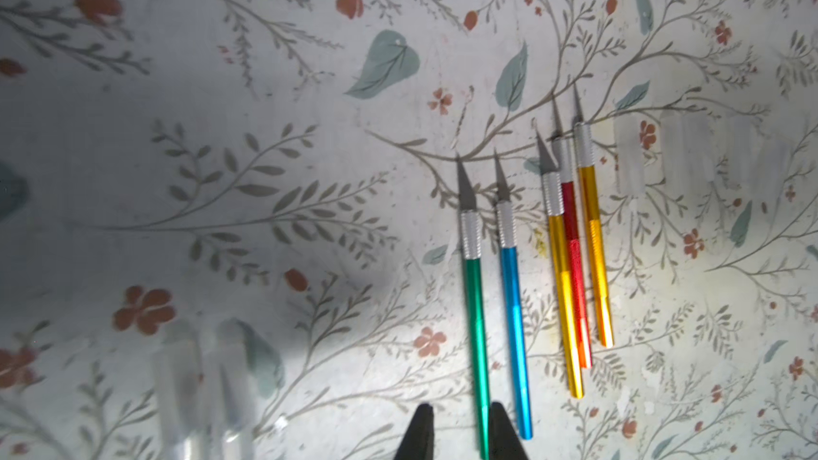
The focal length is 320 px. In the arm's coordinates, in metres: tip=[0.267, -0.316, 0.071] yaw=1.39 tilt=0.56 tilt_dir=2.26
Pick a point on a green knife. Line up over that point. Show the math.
Green knife: at (475, 328)
Spot straight below the gripper: (413, 353)
Error right in the picture ~ 0.027 m
Error up in the picture ~ 0.008 m
Picture right, in the arm's axes = (cos(yaw), sin(yaw)) = (cos(1.39), sin(1.39)) = (0.180, 0.984)
Picture up, in the arm's axes = (-sin(yaw), cos(yaw)) = (-0.984, 0.180)
Move = error right * picture right + error up * picture up = 0.027 * (0.180, 0.984) + 0.008 * (-0.984, 0.180) = (-0.003, 0.028) m
New position = tip + move = (0.267, -0.316) + (-0.003, 0.028) = (0.264, -0.288) m
Distance to move = sqrt((-0.003)**2 + 0.028**2) = 0.028 m
Lined up already (within 0.02 m)? 0.028 >= 0.02, so no
